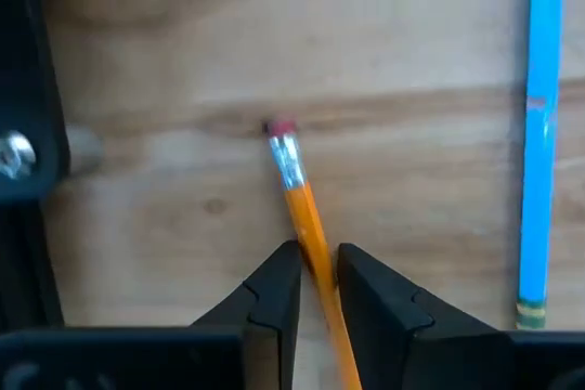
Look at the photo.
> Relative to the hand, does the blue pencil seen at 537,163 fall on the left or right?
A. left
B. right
B. right
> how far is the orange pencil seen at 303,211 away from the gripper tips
0.018 m
